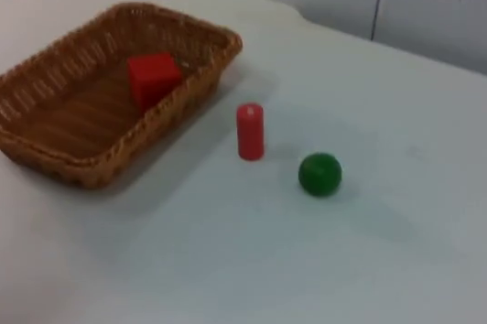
Sweeping your gaze from the left side of the picture, which of the red block at x=155, y=74 or the green ball would you notice later?
Answer: the green ball
After a quarter turn clockwise of the image, which of the red block at x=155, y=74 or the green ball lies closer to the left edge?
Answer: the green ball
If columns are counted from the image's left edge, is the red block at x=155, y=74's column number minus the green ball's negative or positive?
Answer: negative
